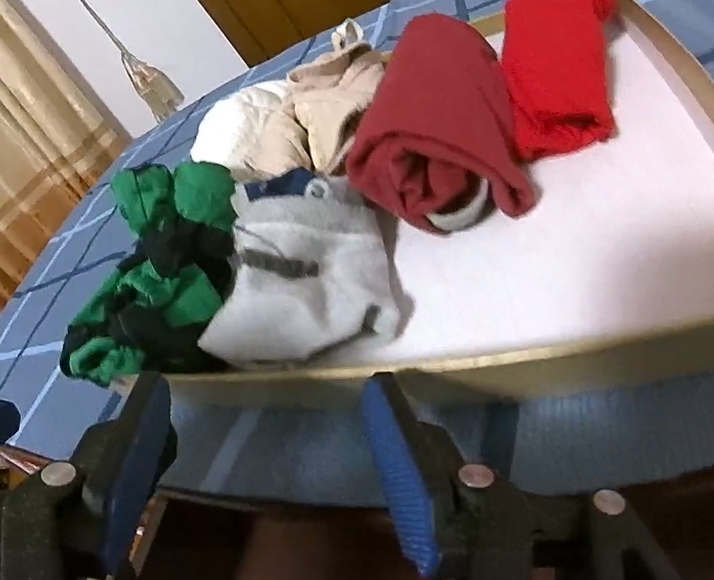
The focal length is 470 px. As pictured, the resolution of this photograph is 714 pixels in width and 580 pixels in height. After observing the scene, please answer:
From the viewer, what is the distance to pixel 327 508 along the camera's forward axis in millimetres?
142

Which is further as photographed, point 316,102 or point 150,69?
point 150,69

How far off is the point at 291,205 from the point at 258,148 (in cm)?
6.6

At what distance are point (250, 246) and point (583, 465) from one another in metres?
0.143

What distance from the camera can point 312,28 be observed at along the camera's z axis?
1.180 meters

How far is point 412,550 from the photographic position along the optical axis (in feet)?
0.258

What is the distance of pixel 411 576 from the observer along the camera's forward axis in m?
0.251

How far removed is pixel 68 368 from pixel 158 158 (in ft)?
1.366

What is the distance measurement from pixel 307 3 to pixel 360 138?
3.952 feet

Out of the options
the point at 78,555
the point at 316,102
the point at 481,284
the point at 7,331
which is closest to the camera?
the point at 78,555

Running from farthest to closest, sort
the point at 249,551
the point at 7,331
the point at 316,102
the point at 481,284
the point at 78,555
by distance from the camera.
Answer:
1. the point at 7,331
2. the point at 249,551
3. the point at 316,102
4. the point at 481,284
5. the point at 78,555

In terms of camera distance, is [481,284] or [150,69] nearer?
[481,284]

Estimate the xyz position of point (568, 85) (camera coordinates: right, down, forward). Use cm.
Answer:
(9.6, -8.4, 17.7)

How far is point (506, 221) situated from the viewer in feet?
0.623

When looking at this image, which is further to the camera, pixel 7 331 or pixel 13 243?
pixel 13 243

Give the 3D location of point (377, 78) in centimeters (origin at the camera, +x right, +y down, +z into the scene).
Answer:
(1.6, -12.3, 26.0)

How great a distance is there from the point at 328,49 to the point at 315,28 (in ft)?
2.706

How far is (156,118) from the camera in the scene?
4.110 ft

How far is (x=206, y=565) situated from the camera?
0.279 meters

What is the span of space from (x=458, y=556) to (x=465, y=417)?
0.254 ft

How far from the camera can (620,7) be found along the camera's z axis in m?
0.222

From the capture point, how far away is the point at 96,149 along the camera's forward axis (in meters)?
1.170

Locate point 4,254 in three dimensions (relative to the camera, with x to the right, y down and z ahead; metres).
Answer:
(-1.211, -0.111, 1.305)
